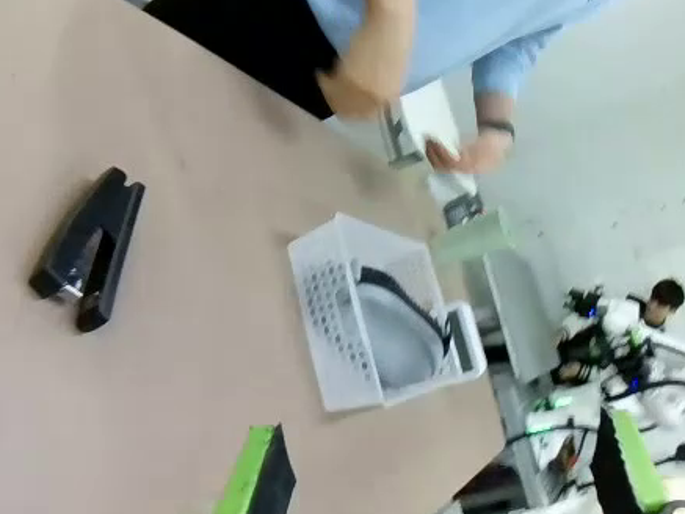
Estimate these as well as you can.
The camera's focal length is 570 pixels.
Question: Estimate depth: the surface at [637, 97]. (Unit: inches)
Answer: 112.9 in.

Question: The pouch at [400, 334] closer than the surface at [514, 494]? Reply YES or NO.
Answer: YES.

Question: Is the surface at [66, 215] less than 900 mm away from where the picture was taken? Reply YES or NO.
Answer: YES.

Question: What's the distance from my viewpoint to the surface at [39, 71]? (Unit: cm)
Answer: 39.1 cm.

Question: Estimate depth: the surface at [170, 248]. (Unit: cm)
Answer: 47.5 cm.

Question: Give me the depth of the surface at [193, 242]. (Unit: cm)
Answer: 50.5 cm.

